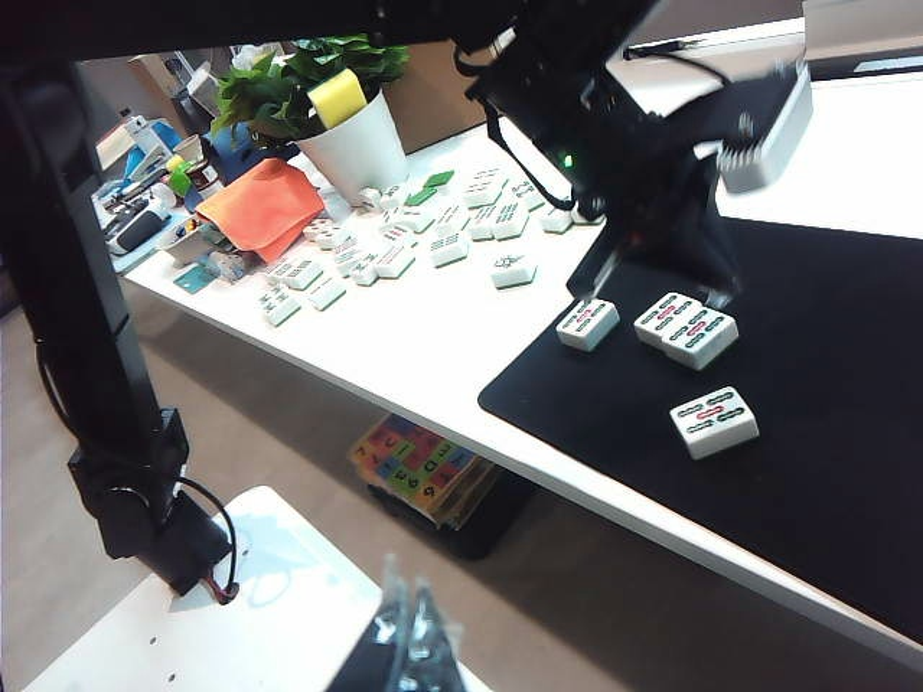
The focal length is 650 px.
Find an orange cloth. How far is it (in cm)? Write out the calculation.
Location: (268, 203)
Edges: (231, 240), (297, 169)
Span in the image = √((297 - 231)² + (240 - 169)²) = 97 px
Real span ≈ 15.4 cm
Distance = focal length · real span / span in the image = 650 · 15.4 / 97 = 103.2 cm
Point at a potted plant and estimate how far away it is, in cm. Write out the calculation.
Location: (361, 156)
Edges: (215, 119), (391, 119)
Span in the image = 391 - 215 = 176 px
Real span ≈ 25.0 cm
Distance = focal length · real span / span in the image = 650 · 25.0 / 176 = 92.3 cm
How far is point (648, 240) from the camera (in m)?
0.382
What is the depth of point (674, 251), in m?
0.394
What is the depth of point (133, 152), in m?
1.858
